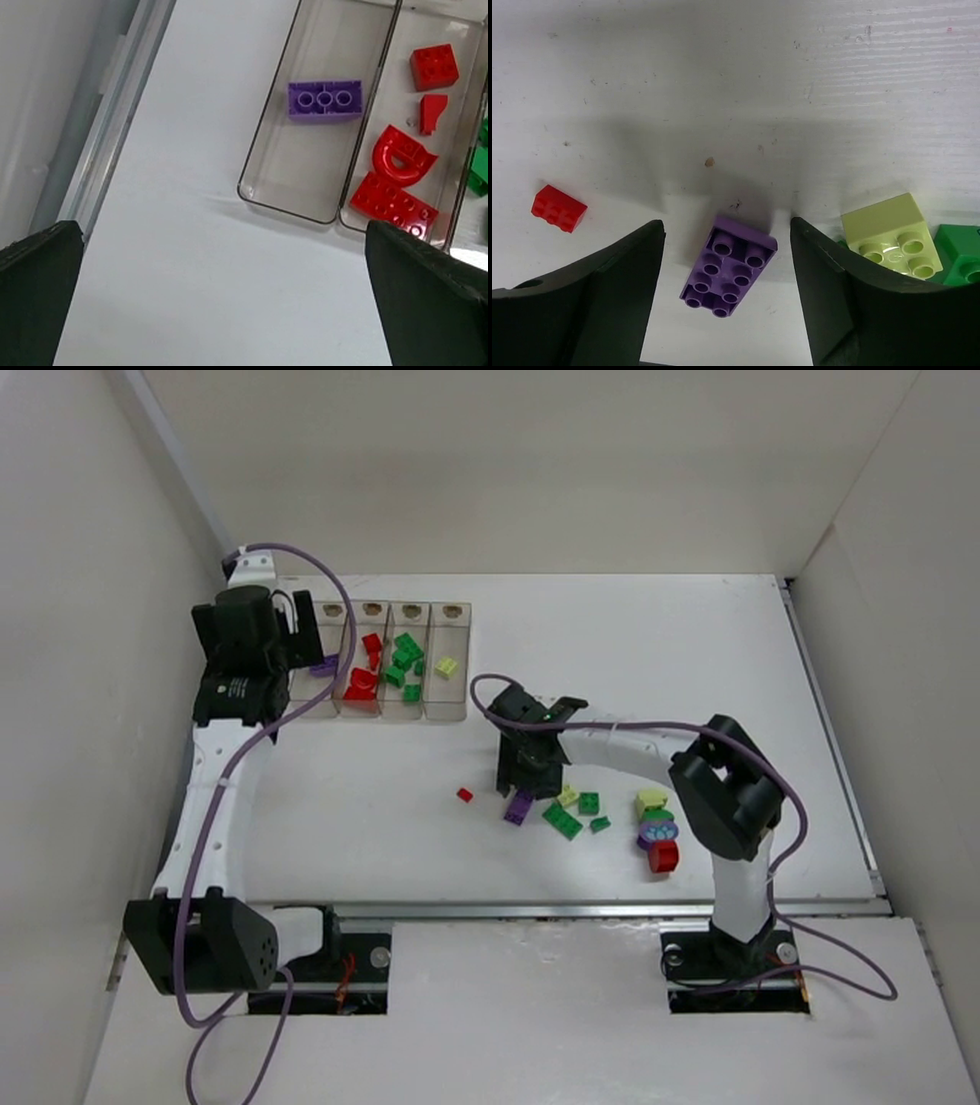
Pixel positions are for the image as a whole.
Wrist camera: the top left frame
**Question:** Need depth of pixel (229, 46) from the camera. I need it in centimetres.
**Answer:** The camera is 45.9 cm from pixel (229, 46).

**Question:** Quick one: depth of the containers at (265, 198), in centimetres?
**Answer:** Roughly 41.9 cm from the viewpoint.

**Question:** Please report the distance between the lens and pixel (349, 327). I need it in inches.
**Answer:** Pixel (349, 327) sits about 15.3 in away.

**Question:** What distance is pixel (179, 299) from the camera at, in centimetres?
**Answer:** 41.0 cm from the camera.

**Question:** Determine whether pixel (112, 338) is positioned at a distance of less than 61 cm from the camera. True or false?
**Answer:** True.

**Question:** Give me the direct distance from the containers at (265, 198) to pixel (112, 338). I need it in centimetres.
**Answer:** About 17.8 cm apart.

